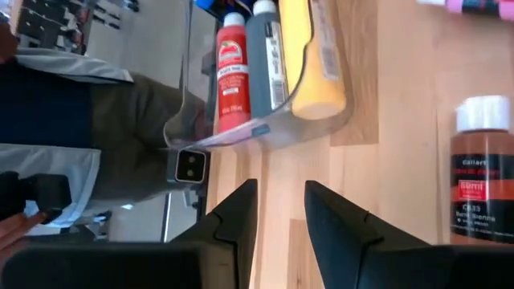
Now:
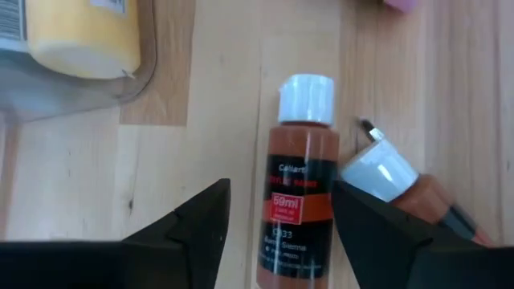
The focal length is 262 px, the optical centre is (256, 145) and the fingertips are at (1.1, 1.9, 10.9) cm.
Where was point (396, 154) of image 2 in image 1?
out of view
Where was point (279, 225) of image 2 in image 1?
[469, 202]
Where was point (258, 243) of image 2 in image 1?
[448, 217]
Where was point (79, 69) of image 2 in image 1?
[312, 115]
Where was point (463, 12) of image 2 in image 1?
out of view
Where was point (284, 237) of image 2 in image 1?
[474, 210]
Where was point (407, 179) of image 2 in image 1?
out of view
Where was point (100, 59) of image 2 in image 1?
[326, 107]
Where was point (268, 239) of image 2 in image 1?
[459, 213]
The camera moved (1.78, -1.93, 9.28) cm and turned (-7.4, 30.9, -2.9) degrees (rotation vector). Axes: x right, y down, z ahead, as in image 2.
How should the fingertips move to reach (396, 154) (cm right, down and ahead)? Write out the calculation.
Same point in image 1: out of view, so can't triangulate
Depth by eye ≈ 11.2 cm
Right of the camera = (x − centre x) × depth / focal length = (396 − 256) × 11.2 / 262 = 6.0 cm
Down from the camera = (y − centre y) × depth / focal length = (154 − 145) × 11.2 / 262 = 0.4 cm
From the fingertips = (right, down, depth) − fingertips = (6.0, 0.4, 11.2) − (1.1, 1.9, 10.9) = (4.9, -1.5, 0.3) cm
Between the fingers? maybe
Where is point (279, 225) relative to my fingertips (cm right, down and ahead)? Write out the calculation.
Same point in image 1: (469, 202)
Lens distortion: small
With the camera's turn undone = (469, 202) rotated by (7.4, -30.9, 2.9) degrees = (291, 163)
Shift in y = 163 − 225 = -62 px
Pixels from centre = 163 − 145 = 18 px
Depth = (focal length × move down − pixels from centre × move ahead) / shift = (262 × (-1.93) − 18 × 9.28) / (-62) = (-505.66 − 167.04) / (-62) = -672.7 / (-62) = 10.9 cm
Right of the camera = (x − centre x) × depth / focal length = (279 − 256) × 10.9 / 262 = 1.0 cm
Down from the camera = (y − centre y) × depth / focal length = (225 − 145) × 10.9 / 262 = 3.3 cm
From the fingertips = (right, down, depth) − fingertips = (1.0, 3.3, 10.9) − (1.1, 1.9, 10.9) = (-0.1, 1.4, 0.0) cm
Between the fingers? maybe
